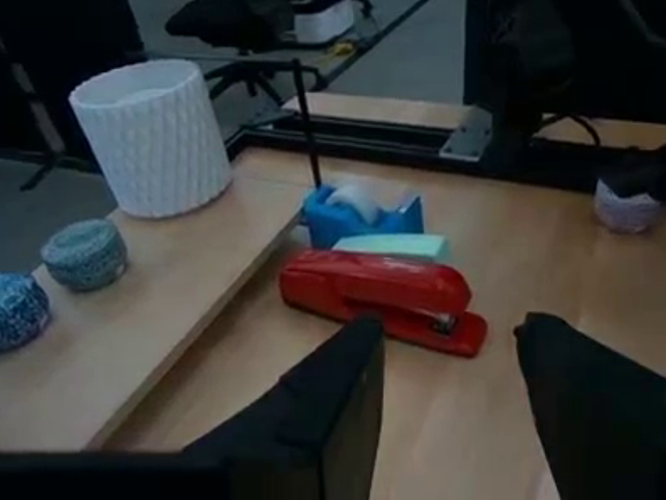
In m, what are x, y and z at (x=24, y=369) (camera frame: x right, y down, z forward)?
(-0.228, 0.089, 0.436)

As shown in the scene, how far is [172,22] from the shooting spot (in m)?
2.821

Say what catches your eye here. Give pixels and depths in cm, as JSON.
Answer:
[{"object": "red stapler", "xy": [384, 298], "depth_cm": 43.1}]

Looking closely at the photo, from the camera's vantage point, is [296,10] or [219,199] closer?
[219,199]

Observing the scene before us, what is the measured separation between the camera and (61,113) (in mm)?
2310

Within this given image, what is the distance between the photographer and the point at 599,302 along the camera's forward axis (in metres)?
0.445

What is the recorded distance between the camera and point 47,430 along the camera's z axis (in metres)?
0.385

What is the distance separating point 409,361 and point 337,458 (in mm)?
379

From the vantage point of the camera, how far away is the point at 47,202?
242.3 cm

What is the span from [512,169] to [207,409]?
0.405 metres

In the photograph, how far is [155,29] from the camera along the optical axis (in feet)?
11.695

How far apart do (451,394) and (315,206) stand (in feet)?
0.747

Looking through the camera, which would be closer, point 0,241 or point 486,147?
point 486,147

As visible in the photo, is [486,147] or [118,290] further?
[486,147]

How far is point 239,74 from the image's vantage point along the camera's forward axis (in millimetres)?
2839

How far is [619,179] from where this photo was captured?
0.388 m

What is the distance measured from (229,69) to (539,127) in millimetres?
2506

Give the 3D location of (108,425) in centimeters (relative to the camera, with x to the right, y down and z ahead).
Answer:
(-14.8, 11.7, 38.5)
